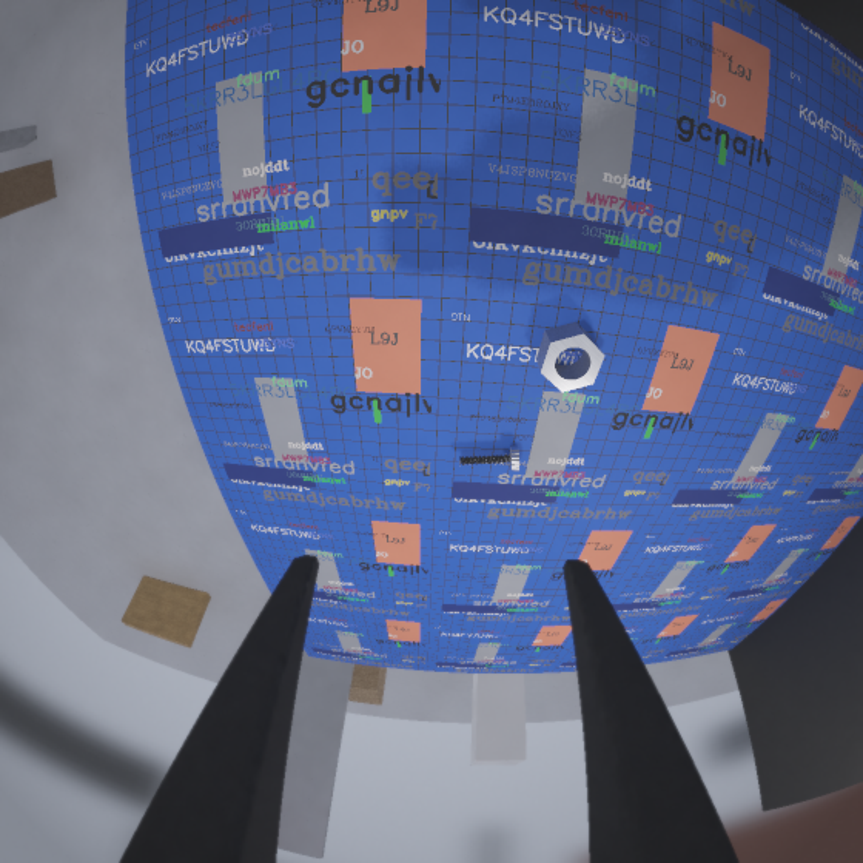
I need to move sideways to line up with the bolt at <495, 458>, and the move is 0.042 m to the right.
Along where the gripper points, the separation between its tips and the nut at <575, 370> is 0.176 m.
Measured against the claw, the spot at <575, 168> lies right.
To be level with the bolt at <495, 458>, the gripper must still advance 0.176 m.
Right now, the spot at <396, 504> is 0.270 m from the gripper tips.
Distance from the fingertips to the spot at <355, 464>: 0.248 m.
For the fingers to line up with the nut at <575, 370>, the hand should shift 0.091 m to the right.
